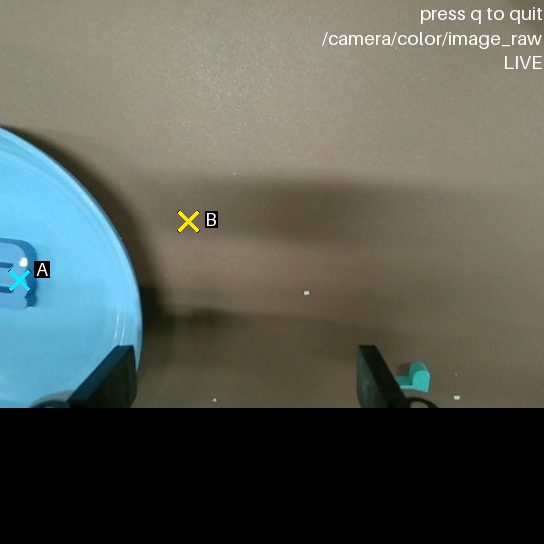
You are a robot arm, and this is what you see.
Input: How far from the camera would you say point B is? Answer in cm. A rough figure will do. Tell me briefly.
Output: Along the camera's viewing axis, point B is 20 cm out.
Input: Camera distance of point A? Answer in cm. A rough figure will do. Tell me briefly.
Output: In this image, the depth of point A is roughly 19 cm.
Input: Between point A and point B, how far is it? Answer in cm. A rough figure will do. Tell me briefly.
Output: The real-world distance between point B and point A is approximately 9 cm.
